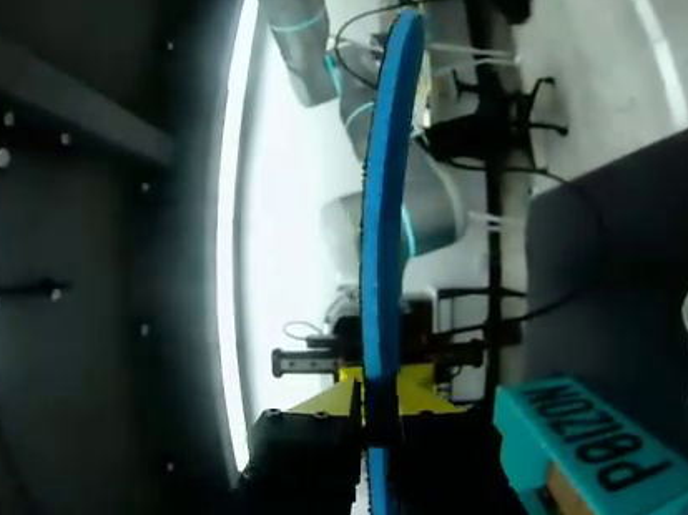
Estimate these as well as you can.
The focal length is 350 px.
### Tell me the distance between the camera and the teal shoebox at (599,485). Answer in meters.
0.24 metres

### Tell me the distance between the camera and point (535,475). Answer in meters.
0.56 metres

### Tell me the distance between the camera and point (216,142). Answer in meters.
2.82 metres

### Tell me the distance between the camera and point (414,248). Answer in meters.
0.40 metres

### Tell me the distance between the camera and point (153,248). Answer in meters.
3.03 metres

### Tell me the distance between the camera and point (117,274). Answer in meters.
2.56 metres

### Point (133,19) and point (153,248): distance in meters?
2.24 metres

